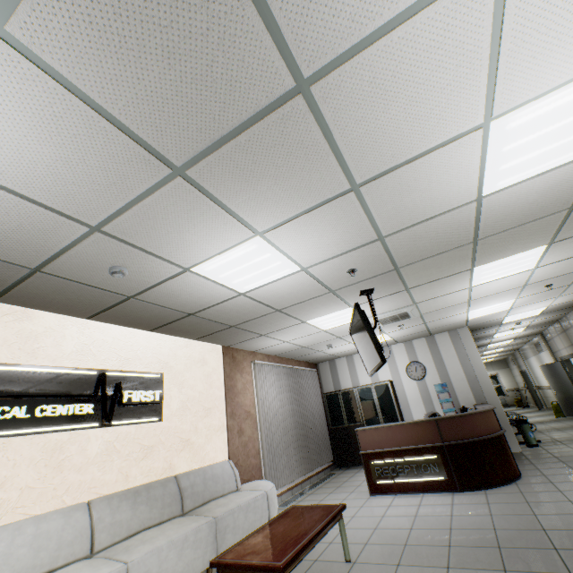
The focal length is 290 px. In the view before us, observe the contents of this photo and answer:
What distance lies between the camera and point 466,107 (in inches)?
75.9

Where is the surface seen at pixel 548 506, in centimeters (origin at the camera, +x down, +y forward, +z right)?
(300, 391, 357)

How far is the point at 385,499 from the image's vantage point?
5328 mm

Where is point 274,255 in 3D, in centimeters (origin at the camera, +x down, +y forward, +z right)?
(-35, 326, -14)

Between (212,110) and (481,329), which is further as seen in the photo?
(481,329)

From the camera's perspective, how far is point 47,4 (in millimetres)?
1190

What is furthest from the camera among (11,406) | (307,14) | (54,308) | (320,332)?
(320,332)

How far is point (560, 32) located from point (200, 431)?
6.14 metres

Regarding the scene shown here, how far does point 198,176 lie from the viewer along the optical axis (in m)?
2.11

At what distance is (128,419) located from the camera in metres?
4.05

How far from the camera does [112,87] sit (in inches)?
59.1

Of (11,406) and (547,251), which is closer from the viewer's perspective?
(11,406)

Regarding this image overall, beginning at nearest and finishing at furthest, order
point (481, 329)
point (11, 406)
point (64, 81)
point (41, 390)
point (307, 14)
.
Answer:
point (307, 14) → point (64, 81) → point (11, 406) → point (41, 390) → point (481, 329)

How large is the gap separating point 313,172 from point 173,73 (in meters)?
1.12

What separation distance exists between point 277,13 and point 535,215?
3.59 metres

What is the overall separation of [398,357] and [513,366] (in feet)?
55.1

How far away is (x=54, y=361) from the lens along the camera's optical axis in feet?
11.7

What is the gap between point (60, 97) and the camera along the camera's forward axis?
4.94 ft

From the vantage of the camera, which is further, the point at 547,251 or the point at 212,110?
the point at 547,251

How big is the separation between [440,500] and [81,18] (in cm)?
685

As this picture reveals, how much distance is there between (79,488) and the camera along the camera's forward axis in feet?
11.0

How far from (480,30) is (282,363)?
25.9ft

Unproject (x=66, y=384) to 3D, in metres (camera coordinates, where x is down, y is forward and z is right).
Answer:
(1.22, 3.55, -2.73)
